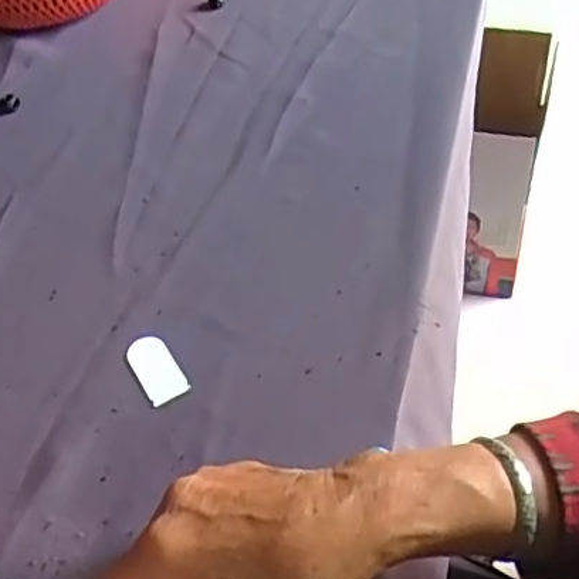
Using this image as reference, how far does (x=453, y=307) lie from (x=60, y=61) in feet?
1.309

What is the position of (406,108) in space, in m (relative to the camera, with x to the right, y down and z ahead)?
(0.090, -0.139, 0.605)

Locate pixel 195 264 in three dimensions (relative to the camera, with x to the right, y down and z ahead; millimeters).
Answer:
(-62, -16, 523)

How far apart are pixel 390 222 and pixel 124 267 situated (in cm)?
18.0

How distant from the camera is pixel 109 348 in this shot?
0.478 meters

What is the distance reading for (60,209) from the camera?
1.817 feet

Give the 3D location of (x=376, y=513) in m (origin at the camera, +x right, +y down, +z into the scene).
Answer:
(0.034, 0.088, 0.314)

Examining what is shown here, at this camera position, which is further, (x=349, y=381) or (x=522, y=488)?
(x=349, y=381)

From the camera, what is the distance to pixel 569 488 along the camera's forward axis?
0.335 m

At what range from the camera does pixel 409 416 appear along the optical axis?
443mm

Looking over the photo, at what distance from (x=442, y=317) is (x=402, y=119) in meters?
0.181

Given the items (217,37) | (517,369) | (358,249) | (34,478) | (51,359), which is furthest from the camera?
(517,369)

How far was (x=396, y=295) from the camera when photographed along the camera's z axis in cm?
49.3

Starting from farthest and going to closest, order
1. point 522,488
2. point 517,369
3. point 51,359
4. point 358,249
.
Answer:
1. point 517,369
2. point 358,249
3. point 51,359
4. point 522,488

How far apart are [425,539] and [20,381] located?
263 mm

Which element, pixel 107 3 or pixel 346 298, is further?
pixel 107 3

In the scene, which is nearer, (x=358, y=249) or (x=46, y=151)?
(x=358, y=249)

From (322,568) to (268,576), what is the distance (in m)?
0.021

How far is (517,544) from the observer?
1.099 ft

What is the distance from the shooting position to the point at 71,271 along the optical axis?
1.706 ft

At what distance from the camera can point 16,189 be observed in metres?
0.572

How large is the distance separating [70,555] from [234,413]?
11.1cm

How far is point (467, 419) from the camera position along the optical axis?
1.273 m
